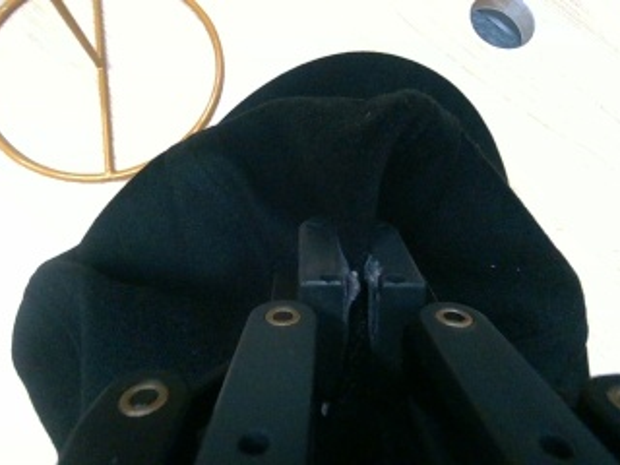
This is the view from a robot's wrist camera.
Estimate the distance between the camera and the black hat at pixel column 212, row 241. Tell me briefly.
0.144 metres.

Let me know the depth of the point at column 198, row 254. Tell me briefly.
The depth is 0.144 metres.

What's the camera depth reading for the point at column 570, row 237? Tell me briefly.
Roughly 0.284 metres.

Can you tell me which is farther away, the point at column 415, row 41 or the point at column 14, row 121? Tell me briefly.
It's the point at column 415, row 41.

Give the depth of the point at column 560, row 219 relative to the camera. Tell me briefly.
Close to 0.286 metres.

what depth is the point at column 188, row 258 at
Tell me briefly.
Roughly 0.144 metres.

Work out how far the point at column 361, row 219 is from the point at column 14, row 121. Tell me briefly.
Looks like 0.269 metres.

